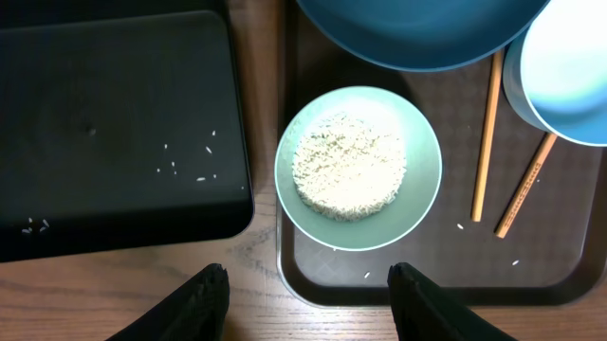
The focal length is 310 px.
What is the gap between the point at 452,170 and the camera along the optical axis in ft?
0.88

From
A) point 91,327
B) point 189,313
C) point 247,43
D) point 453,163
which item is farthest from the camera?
point 91,327

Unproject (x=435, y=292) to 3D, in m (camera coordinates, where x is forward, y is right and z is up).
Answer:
(0.072, 0.030, -0.028)

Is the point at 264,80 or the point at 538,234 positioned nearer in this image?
the point at 264,80

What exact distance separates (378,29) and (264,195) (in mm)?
166

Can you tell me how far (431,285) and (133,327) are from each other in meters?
0.07

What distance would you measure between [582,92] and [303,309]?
307 mm

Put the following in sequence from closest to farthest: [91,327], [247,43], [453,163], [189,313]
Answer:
[189,313] < [247,43] < [453,163] < [91,327]

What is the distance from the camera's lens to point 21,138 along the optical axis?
252 mm

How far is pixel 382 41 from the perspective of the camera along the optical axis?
0.800 ft

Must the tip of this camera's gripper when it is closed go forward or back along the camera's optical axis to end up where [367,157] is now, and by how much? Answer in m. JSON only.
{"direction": "forward", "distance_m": 0.157}

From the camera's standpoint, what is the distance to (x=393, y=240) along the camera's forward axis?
0.757 ft

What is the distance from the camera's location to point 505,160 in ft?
0.88

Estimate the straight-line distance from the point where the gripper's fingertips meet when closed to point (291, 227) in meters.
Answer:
0.18

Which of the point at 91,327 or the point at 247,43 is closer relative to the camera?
the point at 247,43

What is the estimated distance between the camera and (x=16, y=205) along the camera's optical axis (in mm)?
262

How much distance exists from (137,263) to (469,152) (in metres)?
0.31

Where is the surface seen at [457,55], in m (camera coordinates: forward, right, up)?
(0.219, 0.109, 0.083)

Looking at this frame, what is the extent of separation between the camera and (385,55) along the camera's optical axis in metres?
0.22

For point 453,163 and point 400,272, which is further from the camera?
point 453,163

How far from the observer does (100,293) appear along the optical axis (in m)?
0.28

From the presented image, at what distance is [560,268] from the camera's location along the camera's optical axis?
11.34 inches

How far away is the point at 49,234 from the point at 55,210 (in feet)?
0.07

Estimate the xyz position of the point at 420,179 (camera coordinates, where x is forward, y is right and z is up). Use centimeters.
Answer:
(23.9, 8.9, -0.6)

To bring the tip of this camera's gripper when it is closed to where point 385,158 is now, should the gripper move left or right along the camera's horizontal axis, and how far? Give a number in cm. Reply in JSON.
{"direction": "right", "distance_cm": 6.7}

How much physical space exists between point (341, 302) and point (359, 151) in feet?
0.46

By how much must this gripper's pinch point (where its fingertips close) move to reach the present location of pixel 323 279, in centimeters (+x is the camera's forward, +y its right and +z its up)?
(18.8, 1.8, -6.7)
